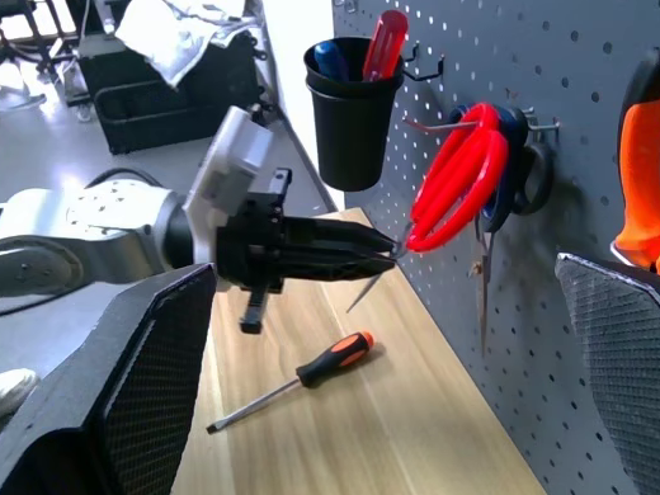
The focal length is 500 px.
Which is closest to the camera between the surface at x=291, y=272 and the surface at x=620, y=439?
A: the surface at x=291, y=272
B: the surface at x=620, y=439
B: the surface at x=620, y=439
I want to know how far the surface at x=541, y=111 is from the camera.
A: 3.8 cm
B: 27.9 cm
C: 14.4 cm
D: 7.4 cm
B: 27.9 cm
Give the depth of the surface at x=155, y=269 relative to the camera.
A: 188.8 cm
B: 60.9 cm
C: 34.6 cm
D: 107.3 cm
C: 34.6 cm
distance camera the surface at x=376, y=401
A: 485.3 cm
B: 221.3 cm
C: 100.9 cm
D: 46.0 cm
D: 46.0 cm
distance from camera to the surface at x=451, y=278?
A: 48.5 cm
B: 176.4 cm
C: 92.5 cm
A: 48.5 cm
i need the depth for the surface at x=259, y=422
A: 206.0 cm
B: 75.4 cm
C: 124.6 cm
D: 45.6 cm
D: 45.6 cm
